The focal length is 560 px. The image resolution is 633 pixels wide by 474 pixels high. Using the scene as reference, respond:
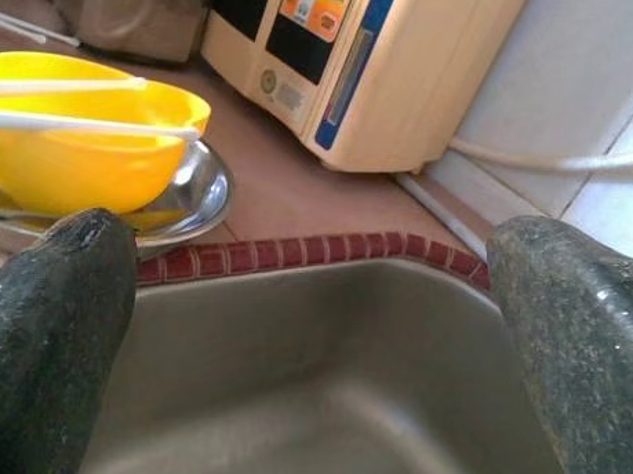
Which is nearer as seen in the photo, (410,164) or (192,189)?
(192,189)

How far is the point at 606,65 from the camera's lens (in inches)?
16.49

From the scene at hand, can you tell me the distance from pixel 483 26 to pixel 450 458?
1.046 feet

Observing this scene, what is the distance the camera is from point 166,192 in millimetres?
297

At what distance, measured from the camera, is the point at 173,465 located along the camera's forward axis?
1.182 feet

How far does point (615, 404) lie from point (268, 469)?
0.360m

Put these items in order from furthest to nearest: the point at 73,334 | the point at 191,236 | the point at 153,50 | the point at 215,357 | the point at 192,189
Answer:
the point at 153,50 → the point at 215,357 → the point at 192,189 → the point at 191,236 → the point at 73,334

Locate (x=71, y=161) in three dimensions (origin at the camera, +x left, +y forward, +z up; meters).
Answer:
(0.106, 0.234, 0.033)

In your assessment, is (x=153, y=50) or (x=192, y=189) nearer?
(x=192, y=189)

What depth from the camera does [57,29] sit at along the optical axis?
19.34 inches

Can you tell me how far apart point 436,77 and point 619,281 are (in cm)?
36.2

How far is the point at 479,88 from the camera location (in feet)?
1.612

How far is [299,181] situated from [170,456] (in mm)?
210

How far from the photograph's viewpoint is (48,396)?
6.4 cm

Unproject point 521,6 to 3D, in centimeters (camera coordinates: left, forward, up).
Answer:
(-16.5, 44.4, 18.6)

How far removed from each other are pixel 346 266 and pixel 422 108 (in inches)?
5.46

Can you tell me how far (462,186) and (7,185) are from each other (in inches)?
15.12

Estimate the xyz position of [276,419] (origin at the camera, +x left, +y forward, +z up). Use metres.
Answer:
(0.030, 0.418, -0.135)

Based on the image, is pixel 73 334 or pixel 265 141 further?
pixel 265 141

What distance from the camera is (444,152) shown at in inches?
20.47

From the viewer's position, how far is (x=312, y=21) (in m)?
0.401

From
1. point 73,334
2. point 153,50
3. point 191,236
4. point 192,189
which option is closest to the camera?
point 73,334

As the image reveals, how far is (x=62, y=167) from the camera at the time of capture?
23.4 cm
